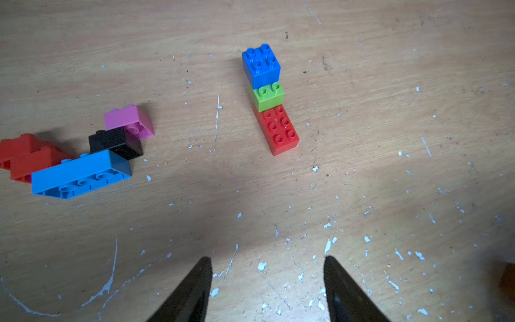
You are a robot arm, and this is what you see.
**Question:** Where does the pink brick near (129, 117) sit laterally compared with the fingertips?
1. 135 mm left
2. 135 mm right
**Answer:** 1

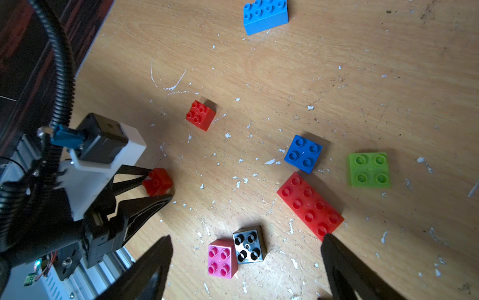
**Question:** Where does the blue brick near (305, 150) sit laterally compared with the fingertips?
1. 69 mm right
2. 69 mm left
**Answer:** 1

